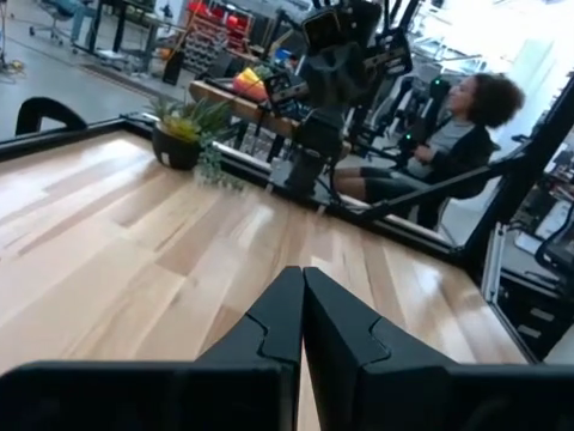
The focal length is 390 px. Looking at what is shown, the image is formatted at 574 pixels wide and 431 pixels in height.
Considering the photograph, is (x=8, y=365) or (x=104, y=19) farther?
(x=104, y=19)

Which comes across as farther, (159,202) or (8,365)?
(159,202)

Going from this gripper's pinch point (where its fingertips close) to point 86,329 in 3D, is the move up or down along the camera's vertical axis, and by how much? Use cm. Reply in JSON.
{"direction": "down", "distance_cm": 6.8}

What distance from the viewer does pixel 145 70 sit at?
482.9cm

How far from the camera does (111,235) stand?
0.415 metres

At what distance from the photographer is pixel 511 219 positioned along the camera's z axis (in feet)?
2.393

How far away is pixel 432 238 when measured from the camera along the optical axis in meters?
0.801

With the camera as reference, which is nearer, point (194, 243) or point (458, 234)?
point (194, 243)

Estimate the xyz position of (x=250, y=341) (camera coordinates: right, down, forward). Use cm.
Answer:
(-0.6, 2.1, 6.4)

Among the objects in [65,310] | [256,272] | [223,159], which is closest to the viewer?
[65,310]

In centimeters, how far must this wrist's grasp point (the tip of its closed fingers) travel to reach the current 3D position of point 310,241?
49.9

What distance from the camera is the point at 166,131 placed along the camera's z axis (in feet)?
2.078

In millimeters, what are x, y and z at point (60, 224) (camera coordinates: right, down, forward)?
(-238, 9, 394)

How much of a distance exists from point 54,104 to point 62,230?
0.982 feet

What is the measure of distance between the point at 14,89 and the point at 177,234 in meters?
3.774

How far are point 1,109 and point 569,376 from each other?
3.618 m

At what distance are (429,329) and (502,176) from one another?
36.8 cm

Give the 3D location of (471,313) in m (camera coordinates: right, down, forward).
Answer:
(0.282, 0.150, 0.600)

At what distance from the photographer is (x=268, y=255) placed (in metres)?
0.513

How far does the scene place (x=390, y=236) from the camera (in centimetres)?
76.6

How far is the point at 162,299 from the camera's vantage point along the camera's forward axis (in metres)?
0.354

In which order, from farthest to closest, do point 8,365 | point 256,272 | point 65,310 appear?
point 256,272, point 65,310, point 8,365

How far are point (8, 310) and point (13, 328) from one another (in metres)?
0.020

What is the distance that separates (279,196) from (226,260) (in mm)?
296

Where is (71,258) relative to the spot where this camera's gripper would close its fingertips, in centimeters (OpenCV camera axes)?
(-21.0, 2.0, 24.6)

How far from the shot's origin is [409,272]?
653 millimetres

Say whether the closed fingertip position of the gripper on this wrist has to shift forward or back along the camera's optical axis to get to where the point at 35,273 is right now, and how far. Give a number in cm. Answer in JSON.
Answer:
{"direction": "forward", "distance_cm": 21.1}
